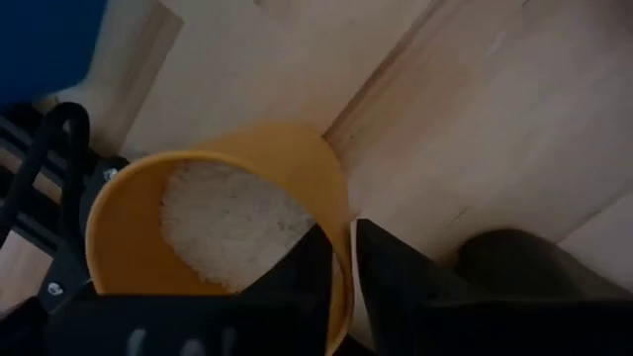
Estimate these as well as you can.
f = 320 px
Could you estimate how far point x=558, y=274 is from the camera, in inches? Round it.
Roughly 6 inches.
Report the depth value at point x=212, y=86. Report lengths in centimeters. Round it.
17 centimeters, roughly.
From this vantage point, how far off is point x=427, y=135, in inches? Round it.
Point x=427, y=135 sits about 7 inches away.
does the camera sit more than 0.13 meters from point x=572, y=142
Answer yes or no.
Yes
